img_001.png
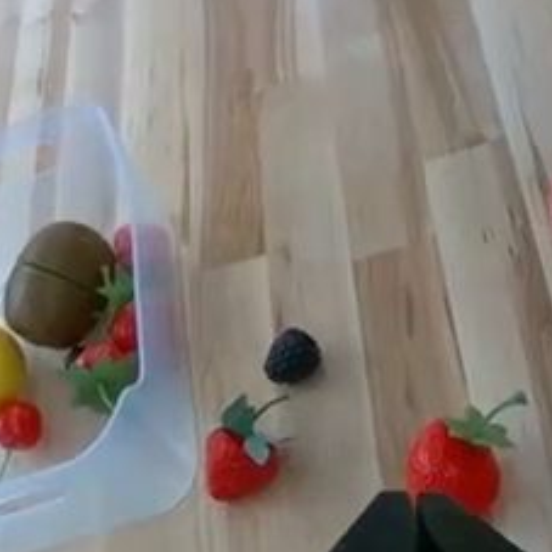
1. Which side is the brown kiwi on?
left
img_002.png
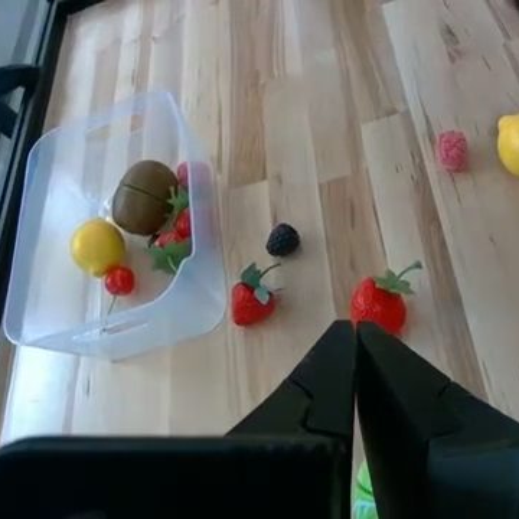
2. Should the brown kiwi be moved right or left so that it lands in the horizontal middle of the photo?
right
